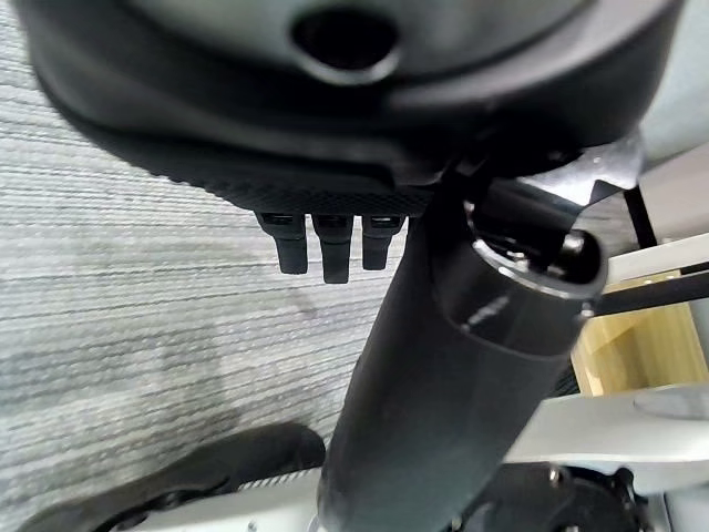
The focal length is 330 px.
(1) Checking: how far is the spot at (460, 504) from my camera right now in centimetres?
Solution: 8.6
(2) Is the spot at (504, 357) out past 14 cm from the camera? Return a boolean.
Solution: False
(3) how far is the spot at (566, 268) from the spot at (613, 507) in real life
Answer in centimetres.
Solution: 12.1
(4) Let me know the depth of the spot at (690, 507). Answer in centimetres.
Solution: 12.2
